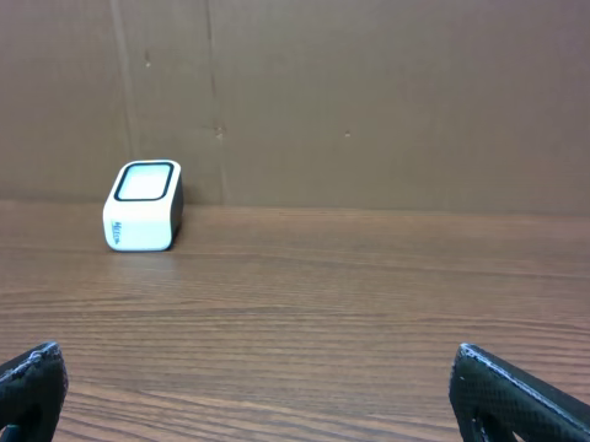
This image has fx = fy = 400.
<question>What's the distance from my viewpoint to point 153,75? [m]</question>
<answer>It's 0.589 metres away.</answer>
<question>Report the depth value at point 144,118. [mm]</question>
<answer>Looks like 618 millimetres.</answer>
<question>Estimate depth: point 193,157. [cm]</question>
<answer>The depth is 63.8 centimetres.</answer>
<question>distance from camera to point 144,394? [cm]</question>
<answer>The camera is 31.2 centimetres from point 144,394.</answer>
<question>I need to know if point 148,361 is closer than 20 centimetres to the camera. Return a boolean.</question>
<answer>false</answer>
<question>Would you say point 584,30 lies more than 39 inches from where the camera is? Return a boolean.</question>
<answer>false</answer>
